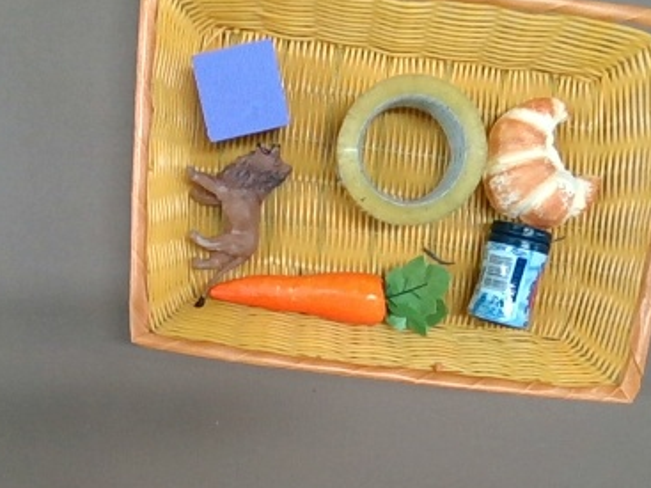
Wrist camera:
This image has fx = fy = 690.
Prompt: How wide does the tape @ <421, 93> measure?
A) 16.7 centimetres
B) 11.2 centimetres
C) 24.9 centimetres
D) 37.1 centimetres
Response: B

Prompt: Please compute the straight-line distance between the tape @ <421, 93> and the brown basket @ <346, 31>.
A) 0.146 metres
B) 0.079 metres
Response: B

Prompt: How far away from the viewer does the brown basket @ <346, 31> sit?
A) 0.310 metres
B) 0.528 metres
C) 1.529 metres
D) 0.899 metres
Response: B

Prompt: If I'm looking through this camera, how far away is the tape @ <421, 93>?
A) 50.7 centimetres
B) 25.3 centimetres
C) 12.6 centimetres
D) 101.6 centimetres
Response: A

